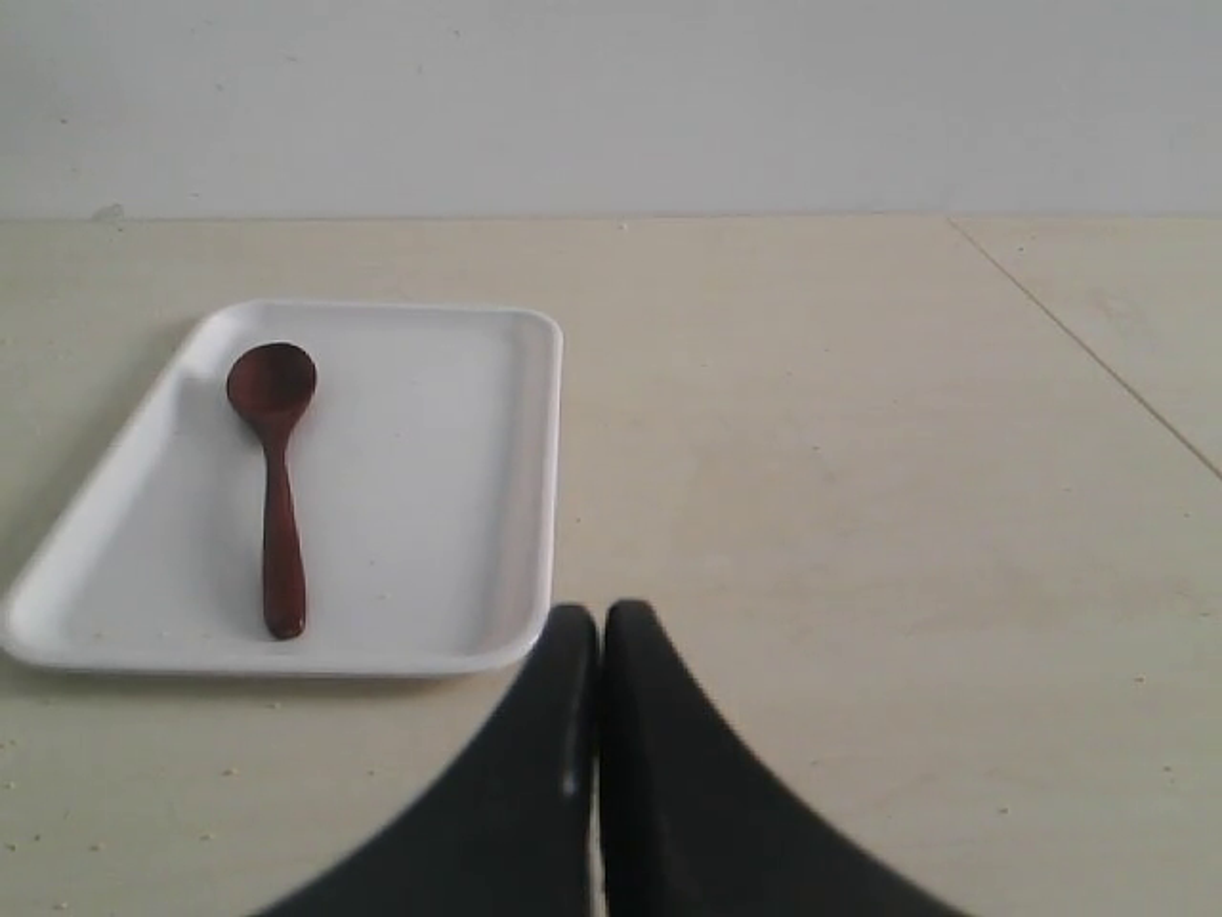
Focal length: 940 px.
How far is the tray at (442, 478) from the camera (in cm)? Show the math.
Actual span ≈ 19.7 cm
Edges: (85, 483), (554, 499)
Span in the image = sqrt((554 - 85)^2 + (499 - 483)^2) = 469 px
Depth = focal length * actual span / span in the image = 940 * 19.7 / 469 = 39.5 cm
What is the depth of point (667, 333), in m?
0.545
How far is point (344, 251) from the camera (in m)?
0.611
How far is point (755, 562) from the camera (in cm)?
39.0
